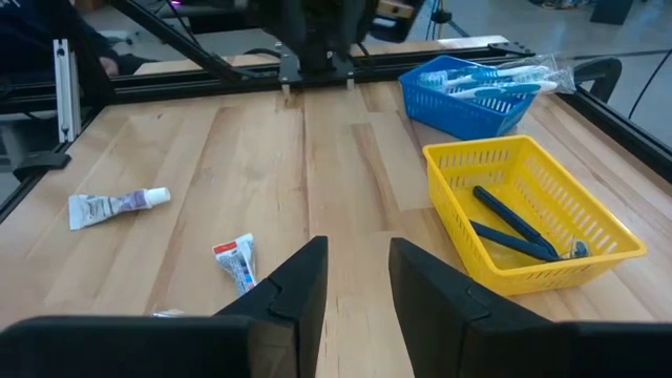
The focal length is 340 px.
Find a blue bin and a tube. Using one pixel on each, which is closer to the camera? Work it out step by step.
Blue bin: pixel (469, 119), depth ≈ 41.5 cm
Tube: pixel (91, 209), depth ≈ 34.8 cm
Comparison: 34.8 < 41.5
Closer to the camera: tube
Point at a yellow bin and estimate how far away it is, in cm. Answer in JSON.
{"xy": [505, 164], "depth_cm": 35.4}
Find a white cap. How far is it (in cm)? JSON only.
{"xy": [158, 195], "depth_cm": 35.9}
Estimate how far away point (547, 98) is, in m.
0.514
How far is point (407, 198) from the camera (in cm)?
36.1
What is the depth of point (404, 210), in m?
0.349
